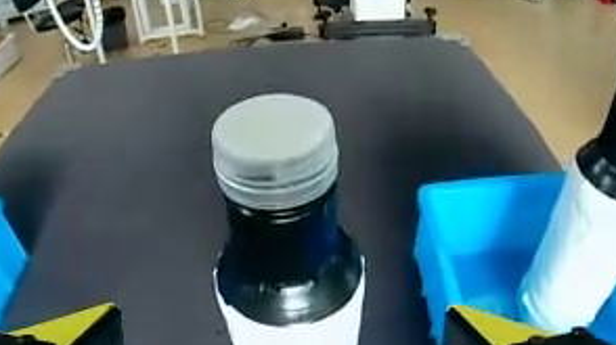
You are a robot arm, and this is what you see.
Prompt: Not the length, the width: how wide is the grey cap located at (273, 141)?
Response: From the image, the width of the grey cap located at (273, 141) is estimated at 38 millimetres.

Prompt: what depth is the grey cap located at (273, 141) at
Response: The grey cap located at (273, 141) sits 133 millimetres from the camera.

